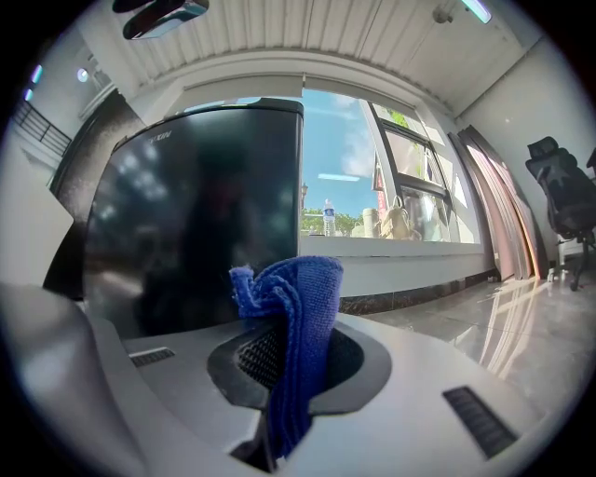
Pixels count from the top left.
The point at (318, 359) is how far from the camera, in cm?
7.3 centimeters
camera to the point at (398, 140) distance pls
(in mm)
1360 millimeters
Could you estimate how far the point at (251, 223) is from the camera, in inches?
5.2 inches
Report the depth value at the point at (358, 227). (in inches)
44.9 inches
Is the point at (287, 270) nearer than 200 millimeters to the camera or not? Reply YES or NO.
YES
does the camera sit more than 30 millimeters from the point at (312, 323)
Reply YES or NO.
YES
